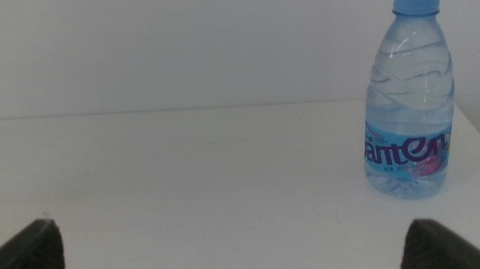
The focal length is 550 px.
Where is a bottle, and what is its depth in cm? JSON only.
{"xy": [412, 81], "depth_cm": 41.5}
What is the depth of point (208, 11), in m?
0.592
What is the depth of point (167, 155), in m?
0.551
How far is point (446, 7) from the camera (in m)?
0.576
